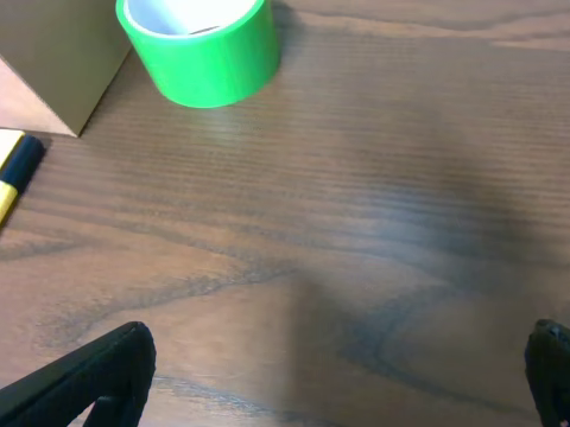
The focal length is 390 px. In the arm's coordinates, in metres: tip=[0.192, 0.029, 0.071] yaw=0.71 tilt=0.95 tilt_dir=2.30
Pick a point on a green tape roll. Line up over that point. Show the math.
Green tape roll: pixel (203, 40)
Spot straight below the gripper: (341, 387)
Gap right in the image ≈ -0.074 m
Gap up in the image ≈ 0.164 m
Image right, in the arm's axes = (cos(yaw), sin(yaw)) = (cos(0.71), sin(0.71)) = (0.758, 0.652)
Image up, in the arm's axes = (-sin(yaw), cos(yaw)) = (-0.652, 0.758)
Move = gap right × image right + gap up × image up = -0.074 × (0.758, 0.652) + 0.164 × (-0.652, 0.758) = (-0.163, 0.076) m
Target = tip + move = (0.192, 0.029) + (-0.163, 0.076) = (0.029, 0.105) m
Length of the move = √((-0.163)² + 0.076²) = 0.180 m
Lined up before the move (within 0.02 m)? 0.180 ≥ 0.02, so no
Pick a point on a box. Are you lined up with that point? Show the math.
Box: pixel (43, 46)
Spot straight below the gripper: (341, 387)
Gap right in the image ≈ -0.159 m
Gap up in the image ≈ 0.157 m
Image right, in the arm's axes = (cos(yaw), sin(yaw)) = (cos(0.71), sin(0.71)) = (0.758, 0.652)
Image up, in the arm's axes = (-sin(yaw), cos(yaw)) = (-0.652, 0.758)
Move = gap right × image right + gap up × image up = -0.159 × (0.758, 0.652) + 0.157 × (-0.652, 0.758) = (-0.223, 0.015) m
Target = tip + move = (0.192, 0.029) + (-0.223, 0.015) = (-0.031, 0.044) m
Length of the move = √((-0.223)² + 0.015²) = 0.224 m
Lined up (within 0.02 m)? 0.224 ≥ 0.02, so no
